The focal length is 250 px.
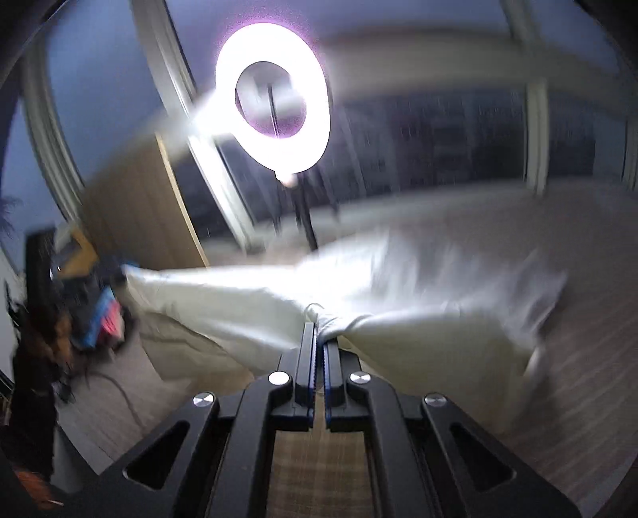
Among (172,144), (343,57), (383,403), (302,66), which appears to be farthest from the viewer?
(172,144)

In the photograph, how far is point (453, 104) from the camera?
1.377 ft

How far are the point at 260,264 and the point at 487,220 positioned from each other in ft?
1.73

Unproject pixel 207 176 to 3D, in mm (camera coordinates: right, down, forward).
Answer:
(-284, -228, 548)

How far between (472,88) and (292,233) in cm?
60.2

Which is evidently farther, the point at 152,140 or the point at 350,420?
the point at 152,140

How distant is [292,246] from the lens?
22.86 inches

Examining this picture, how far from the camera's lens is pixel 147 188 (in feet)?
1.68

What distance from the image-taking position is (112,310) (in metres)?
0.48

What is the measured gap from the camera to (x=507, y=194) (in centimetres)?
48.1

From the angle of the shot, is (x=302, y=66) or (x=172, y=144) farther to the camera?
(x=172, y=144)

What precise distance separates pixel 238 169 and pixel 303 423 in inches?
25.51

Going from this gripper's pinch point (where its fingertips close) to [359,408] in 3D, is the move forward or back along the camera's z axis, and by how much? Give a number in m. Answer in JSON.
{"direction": "back", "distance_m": 0.056}

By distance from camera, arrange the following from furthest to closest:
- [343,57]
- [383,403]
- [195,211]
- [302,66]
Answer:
[195,211]
[343,57]
[302,66]
[383,403]

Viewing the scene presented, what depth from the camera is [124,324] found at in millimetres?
521

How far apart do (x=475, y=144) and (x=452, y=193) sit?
15.5 centimetres

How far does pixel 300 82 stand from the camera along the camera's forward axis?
273 mm

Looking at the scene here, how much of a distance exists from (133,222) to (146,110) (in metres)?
0.33

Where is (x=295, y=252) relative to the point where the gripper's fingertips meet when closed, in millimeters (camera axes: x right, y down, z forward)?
(-56, -68, 428)

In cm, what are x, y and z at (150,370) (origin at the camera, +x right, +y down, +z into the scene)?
(-36.0, 22.2, 39.5)

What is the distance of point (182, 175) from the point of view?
1.934 feet

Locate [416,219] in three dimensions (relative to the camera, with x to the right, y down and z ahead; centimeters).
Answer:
(21.7, -10.4, 51.2)

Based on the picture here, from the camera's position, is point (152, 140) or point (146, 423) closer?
point (146, 423)

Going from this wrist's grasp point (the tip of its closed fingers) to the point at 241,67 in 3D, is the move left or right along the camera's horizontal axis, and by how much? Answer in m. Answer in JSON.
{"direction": "left", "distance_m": 0.147}

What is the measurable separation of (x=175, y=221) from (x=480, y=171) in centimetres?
82.0

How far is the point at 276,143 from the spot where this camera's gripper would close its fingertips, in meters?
0.38

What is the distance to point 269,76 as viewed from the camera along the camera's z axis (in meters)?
0.36
